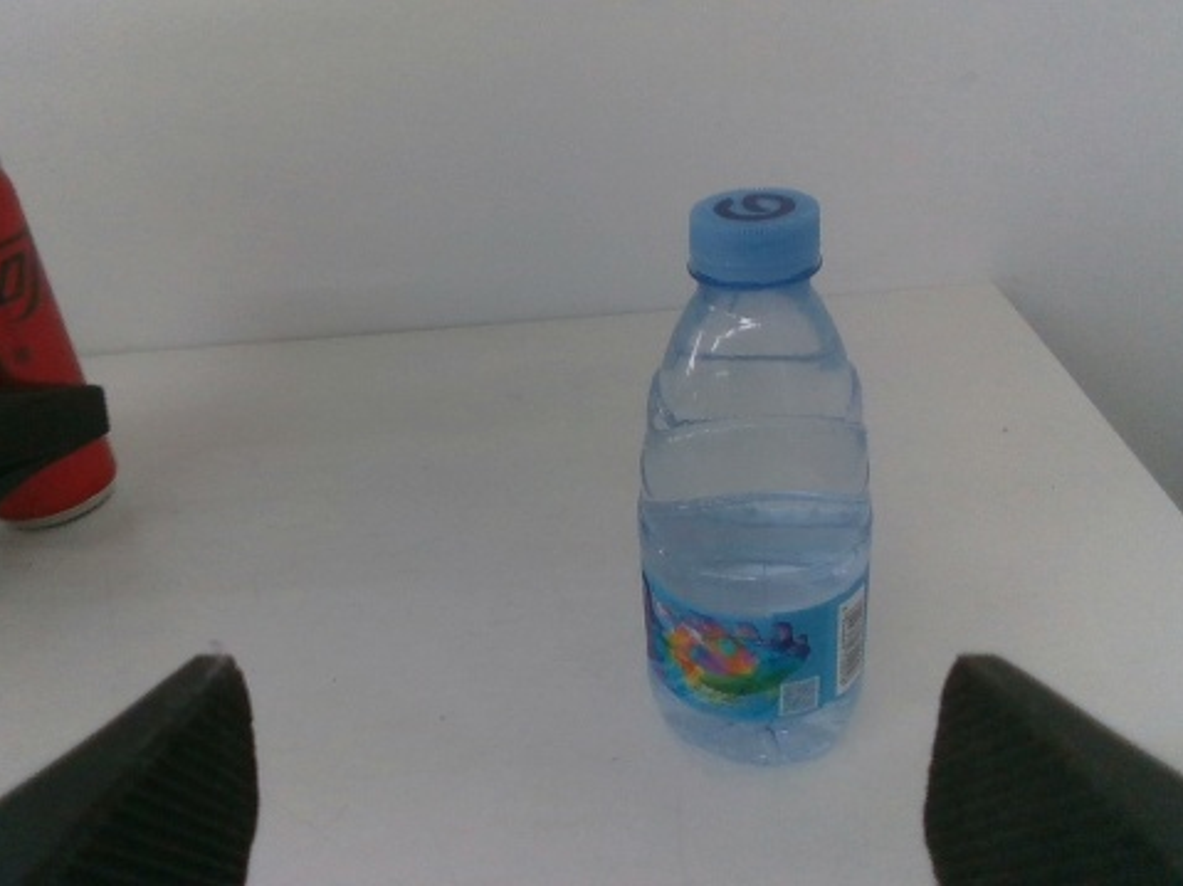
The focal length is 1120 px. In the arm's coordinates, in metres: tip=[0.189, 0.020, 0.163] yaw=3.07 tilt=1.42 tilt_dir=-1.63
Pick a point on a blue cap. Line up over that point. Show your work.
Blue cap: at (749, 223)
Spot straight below the gripper: below the image
Offset right in the image ≈ 0.042 m
Offset up in the image ≈ 0.155 m
Image right, in the arm's axes = (cos(yaw), sin(yaw)) = (cos(3.07), sin(3.07)) = (-0.997, 0.072)
Image up, in the arm's axes = (-sin(yaw), cos(yaw)) = (-0.072, -0.997)
Move = offset right · image right + offset up · image up = 0.042 · (-0.997, 0.072) + 0.155 · (-0.072, -0.997) = (-0.053, -0.152) m
Target = tip + move = (0.189, 0.020) + (-0.053, -0.152) = (0.136, -0.132) m
Distance to move = √((-0.053)² + (-0.152)²) = 0.161 m
Already lined up (within 0.02 m)? 0.161 ≥ 0.02, so no
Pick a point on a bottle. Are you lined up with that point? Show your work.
Bottle: at (756, 512)
Spot straight below the gripper: below the image
Offset right in the image ≈ 0.045 m
Offset up in the image ≈ 0.153 m
Image right, in the arm's axes = (cos(yaw), sin(yaw)) = (cos(3.07), sin(3.07)) = (-0.997, 0.072)
Image up, in the arm's axes = (-sin(yaw), cos(yaw)) = (-0.072, -0.997)
Move = offset right · image right + offset up · image up = 0.045 · (-0.997, 0.072) + 0.153 · (-0.072, -0.997) = (-0.056, -0.149) m
Target = tip + move = (0.189, 0.020) + (-0.056, -0.149) = (0.133, -0.129) m
Distance to move = √((-0.056)² + (-0.149)²) = 0.159 m
Lined up (within 0.02 m)? 0.159 ≥ 0.02, so no
